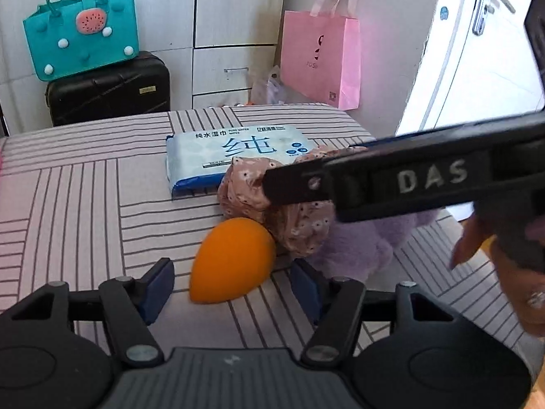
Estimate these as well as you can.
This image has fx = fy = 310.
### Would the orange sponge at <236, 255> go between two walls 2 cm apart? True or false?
False.

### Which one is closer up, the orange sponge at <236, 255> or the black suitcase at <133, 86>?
The orange sponge.

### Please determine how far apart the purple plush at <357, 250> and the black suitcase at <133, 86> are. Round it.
77 cm.

